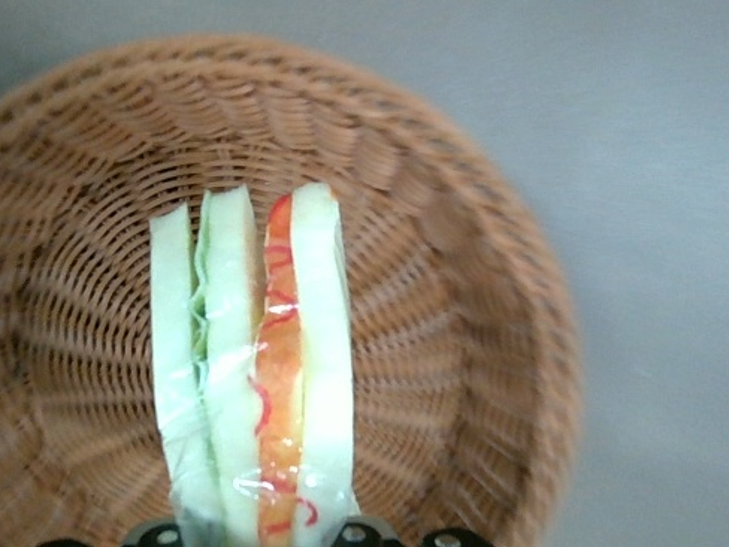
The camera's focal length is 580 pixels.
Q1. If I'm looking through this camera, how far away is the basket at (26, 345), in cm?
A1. Around 27.4 cm.

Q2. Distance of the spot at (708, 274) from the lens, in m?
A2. Somewhere near 0.279 m.

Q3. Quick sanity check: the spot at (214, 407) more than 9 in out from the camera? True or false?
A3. False.

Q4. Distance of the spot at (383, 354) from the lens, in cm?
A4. About 27.1 cm from the camera.

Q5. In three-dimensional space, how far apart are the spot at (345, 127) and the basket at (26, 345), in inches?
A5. Roughly 7.4 in in a straight line.

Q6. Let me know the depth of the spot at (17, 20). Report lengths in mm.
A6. About 251 mm from the camera.

